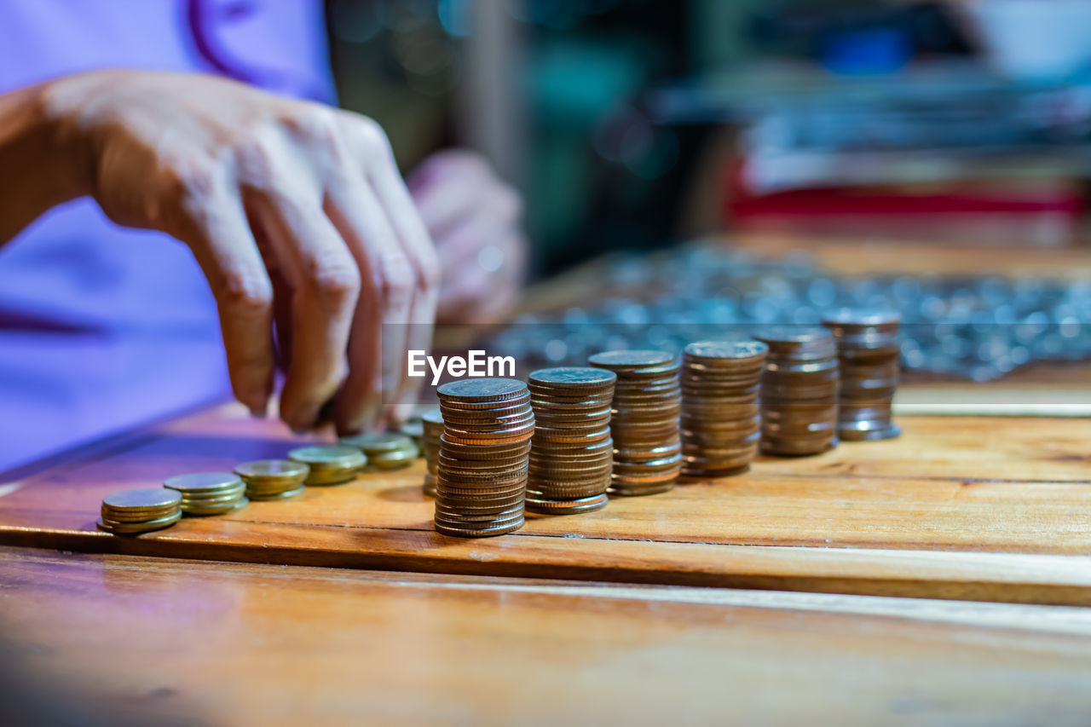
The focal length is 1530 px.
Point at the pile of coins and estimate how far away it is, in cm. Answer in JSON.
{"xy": [482, 457], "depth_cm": 33.1}
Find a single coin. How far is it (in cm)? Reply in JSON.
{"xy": [572, 377], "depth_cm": 34.9}
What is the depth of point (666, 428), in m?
0.362
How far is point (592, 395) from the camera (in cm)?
34.6
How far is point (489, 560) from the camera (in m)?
0.319
